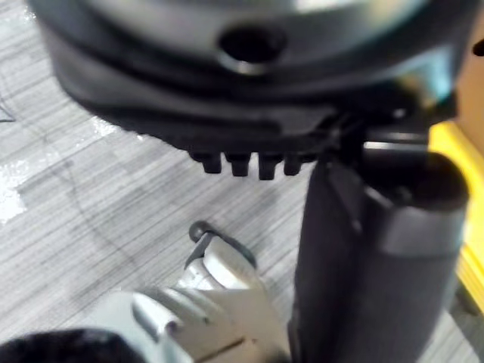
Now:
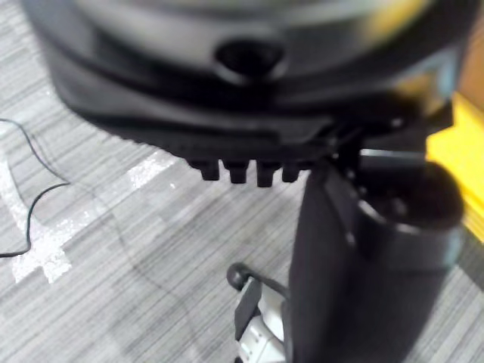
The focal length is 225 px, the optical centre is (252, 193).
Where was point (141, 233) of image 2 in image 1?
[104, 183]
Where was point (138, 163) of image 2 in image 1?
hidden
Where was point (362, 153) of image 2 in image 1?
moved
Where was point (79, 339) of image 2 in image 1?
[31, 280]
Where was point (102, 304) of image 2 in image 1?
[58, 249]
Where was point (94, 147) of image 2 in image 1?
[57, 86]
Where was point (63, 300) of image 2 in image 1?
[16, 242]
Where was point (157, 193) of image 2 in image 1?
[123, 145]
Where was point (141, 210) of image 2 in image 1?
[104, 160]
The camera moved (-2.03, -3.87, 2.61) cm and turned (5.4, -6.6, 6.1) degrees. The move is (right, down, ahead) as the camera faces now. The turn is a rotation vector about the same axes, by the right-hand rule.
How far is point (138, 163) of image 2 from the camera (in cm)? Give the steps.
Match in image 1: hidden, so can't triangulate
Depth ≈ 64.2 cm
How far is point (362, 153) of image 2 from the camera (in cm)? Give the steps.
Match in image 1: it moved, so can't triangulate
Depth ≈ 4.7 cm
